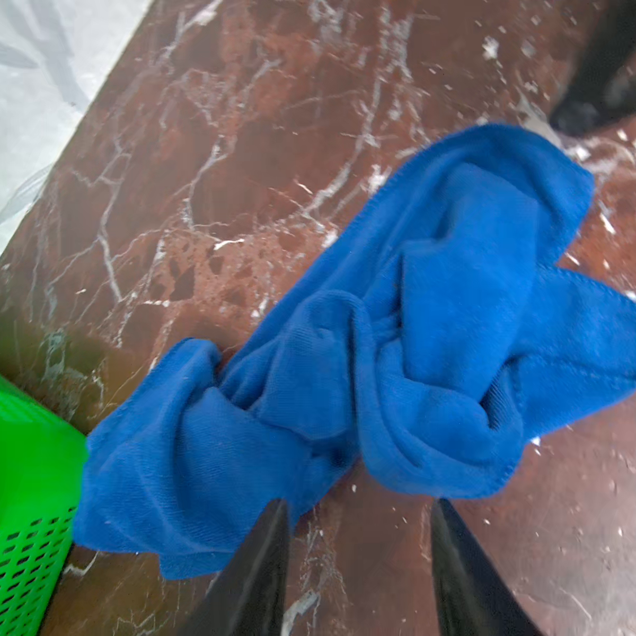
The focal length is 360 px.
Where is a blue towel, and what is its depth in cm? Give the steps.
Pixel: (435, 347)
Endpoints: (142, 551), (572, 239)
Size in pixels = sqrt((572 - 142)^2 + (551 - 239)^2) = 531 px
Real size: about 26.1 cm
Depth = focal length * real size / size in pixels = 360 * 26.1 / 531 = 17.7 cm
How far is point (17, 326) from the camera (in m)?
0.357
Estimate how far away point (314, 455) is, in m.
0.190
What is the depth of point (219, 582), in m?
0.067
